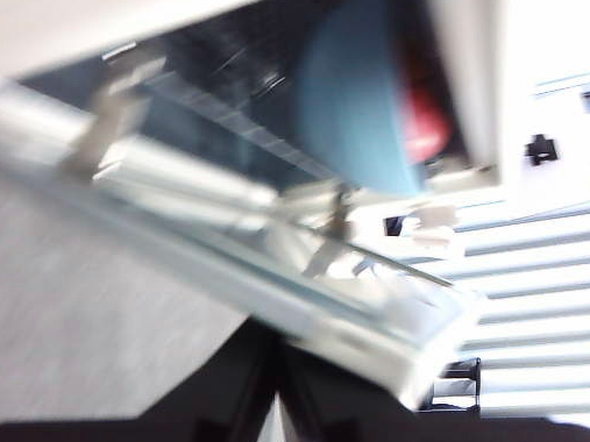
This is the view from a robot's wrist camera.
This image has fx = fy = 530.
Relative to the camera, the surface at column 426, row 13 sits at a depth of 0.158 meters.
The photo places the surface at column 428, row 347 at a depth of 0.092 meters.
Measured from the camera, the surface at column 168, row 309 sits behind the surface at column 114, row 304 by 0.046 meters.
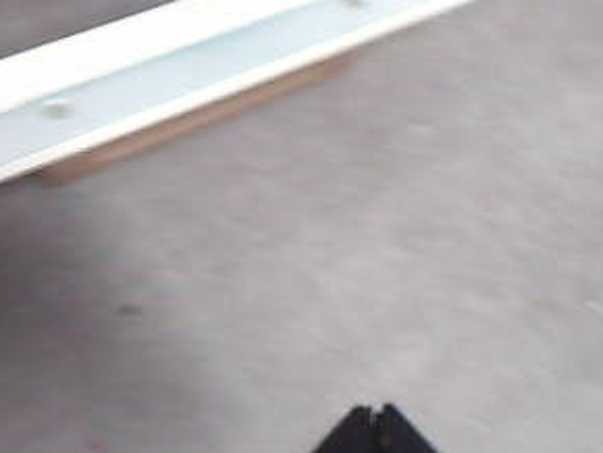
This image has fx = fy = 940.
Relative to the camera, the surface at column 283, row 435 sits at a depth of 0.337 meters.
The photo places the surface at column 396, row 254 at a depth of 0.377 meters.
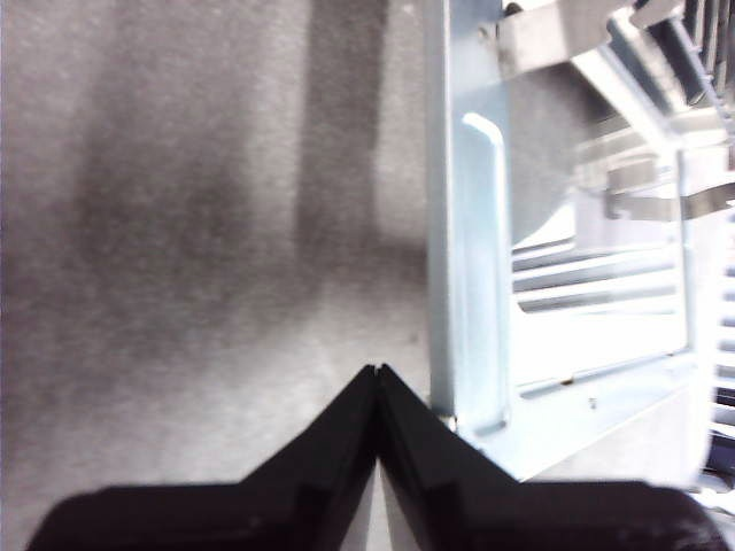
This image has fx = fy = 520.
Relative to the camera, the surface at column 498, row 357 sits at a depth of 0.155 meters.
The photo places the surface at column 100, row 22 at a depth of 0.112 meters.
